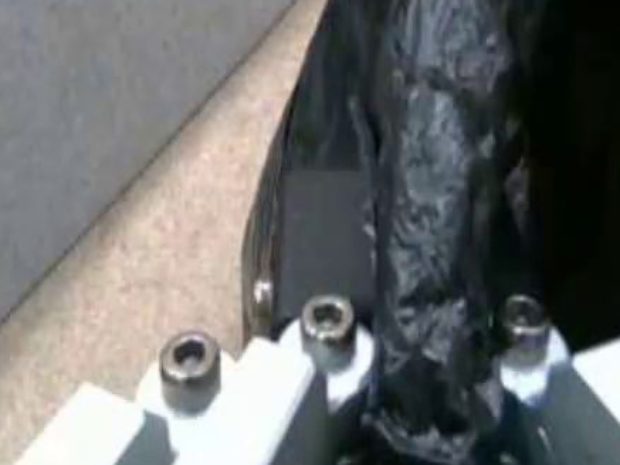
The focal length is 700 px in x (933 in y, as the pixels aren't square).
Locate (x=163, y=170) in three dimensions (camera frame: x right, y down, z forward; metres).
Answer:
(-0.113, -0.036, 0.535)

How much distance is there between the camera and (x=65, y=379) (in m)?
0.459

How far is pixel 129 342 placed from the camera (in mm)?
467

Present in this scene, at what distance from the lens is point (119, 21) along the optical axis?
0.469 metres

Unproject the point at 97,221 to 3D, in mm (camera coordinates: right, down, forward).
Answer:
(-157, -7, 513)

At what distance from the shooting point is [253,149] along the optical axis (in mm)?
544

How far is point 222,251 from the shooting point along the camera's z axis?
497mm

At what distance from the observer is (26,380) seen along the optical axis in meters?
0.461

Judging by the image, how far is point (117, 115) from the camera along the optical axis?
0.493m

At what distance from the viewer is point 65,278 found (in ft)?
1.621

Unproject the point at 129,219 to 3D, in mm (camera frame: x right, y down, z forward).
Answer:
(-133, -8, 515)

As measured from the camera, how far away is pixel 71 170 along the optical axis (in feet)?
1.566
